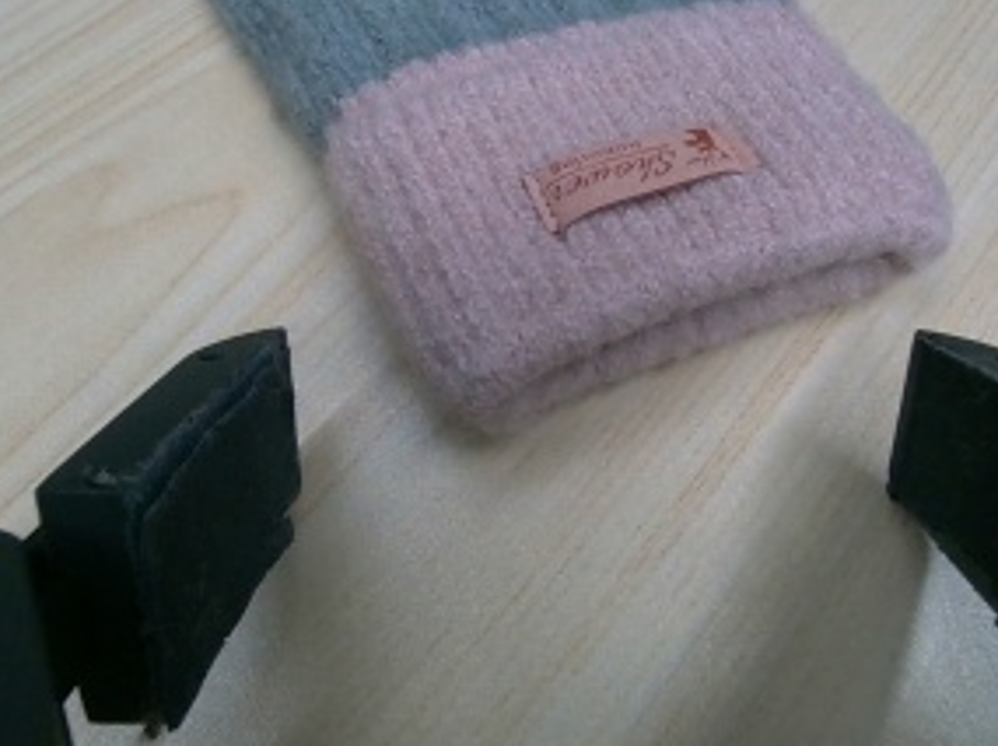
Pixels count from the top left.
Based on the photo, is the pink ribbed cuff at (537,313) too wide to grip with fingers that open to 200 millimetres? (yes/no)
no
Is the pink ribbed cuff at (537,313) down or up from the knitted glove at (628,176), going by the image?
down
